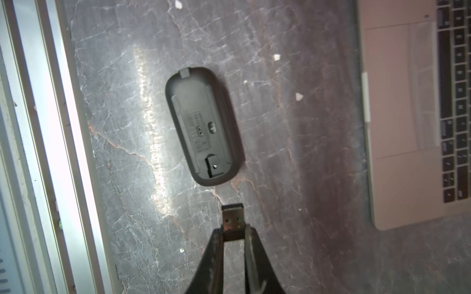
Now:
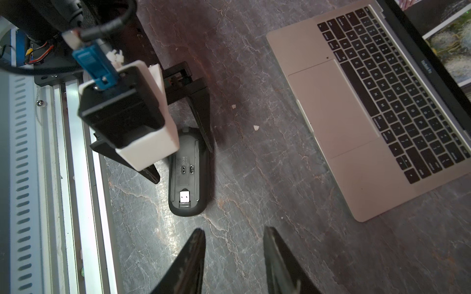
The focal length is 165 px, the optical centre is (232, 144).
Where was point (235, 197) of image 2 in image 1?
[253, 178]
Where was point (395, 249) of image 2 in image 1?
[397, 256]
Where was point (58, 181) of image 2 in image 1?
[11, 109]
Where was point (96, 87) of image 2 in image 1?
moved
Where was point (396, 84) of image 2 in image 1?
out of view
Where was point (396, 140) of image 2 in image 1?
[453, 154]
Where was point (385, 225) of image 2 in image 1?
[398, 234]
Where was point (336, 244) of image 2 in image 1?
[345, 244]
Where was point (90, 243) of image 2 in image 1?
[68, 197]
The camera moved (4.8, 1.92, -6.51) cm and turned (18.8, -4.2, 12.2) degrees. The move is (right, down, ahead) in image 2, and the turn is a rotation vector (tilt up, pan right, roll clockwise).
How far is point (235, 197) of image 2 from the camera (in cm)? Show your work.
Same point in image 1: (253, 178)
Lens distortion: small
Without the rotation = (253, 178) rotated by (-18.8, 4.2, -12.2) degrees = (283, 234)
Disparity in x = 283 - 235 = 48 px
Pixels from centre = 283 - 232 = 51 px
Depth = (focal length · move right - pixels from centre · move ahead) / disparity = (165 · 4.8 - 51 · (-6.51)) / 48 = (792 - (-332.01)) / 48 = 1124.01 / 48 = 23.4 cm
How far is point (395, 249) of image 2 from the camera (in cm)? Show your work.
Same point in image 1: (397, 256)
Lens distortion: small, but non-square pixels can throw off triangulation
Depth ≈ 21.7 cm
